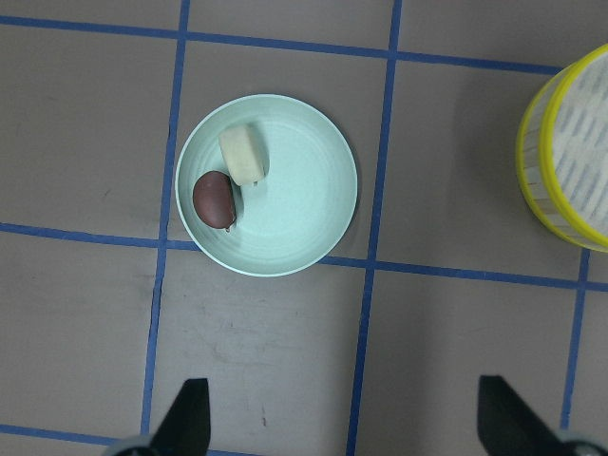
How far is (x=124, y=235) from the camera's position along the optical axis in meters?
0.511

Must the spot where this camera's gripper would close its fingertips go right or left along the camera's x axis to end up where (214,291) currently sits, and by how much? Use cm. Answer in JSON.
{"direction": "left", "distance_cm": 12.1}

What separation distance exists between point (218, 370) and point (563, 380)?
1.307ft

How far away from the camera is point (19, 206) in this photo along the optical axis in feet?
1.682

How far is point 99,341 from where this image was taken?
514mm

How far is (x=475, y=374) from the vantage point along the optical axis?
50.6 cm

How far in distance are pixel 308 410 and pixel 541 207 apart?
342 millimetres

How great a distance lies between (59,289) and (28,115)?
206 mm

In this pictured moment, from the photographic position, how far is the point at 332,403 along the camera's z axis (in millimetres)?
510

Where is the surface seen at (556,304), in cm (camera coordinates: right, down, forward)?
(28.4, 8.8, 50.2)

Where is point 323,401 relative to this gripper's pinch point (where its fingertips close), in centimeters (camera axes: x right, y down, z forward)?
(0.6, 14.4, 35.0)

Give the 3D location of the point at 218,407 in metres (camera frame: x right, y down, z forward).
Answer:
(-0.104, 0.210, 0.513)

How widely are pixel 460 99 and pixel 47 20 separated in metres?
0.486

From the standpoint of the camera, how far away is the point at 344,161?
48.8 centimetres

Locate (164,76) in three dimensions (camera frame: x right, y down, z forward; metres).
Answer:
(-0.165, -0.174, 0.506)

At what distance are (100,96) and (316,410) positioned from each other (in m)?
0.443

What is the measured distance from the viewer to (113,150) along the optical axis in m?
0.509

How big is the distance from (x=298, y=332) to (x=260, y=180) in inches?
7.13

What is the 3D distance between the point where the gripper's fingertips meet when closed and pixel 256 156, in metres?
0.351

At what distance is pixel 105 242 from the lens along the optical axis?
0.512 m

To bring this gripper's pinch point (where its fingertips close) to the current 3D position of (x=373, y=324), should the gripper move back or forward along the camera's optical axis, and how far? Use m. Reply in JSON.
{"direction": "forward", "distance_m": 0.347}

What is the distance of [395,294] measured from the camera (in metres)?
0.506
